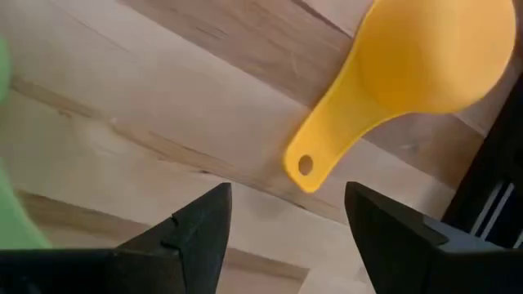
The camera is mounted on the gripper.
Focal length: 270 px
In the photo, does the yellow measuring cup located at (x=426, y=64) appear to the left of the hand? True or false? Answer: False
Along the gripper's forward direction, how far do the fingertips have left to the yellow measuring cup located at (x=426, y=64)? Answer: 0.026 m
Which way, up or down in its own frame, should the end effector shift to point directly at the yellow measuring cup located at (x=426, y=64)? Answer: Up
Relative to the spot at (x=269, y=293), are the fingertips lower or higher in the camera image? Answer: Higher
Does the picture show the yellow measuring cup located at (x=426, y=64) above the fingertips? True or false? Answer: True
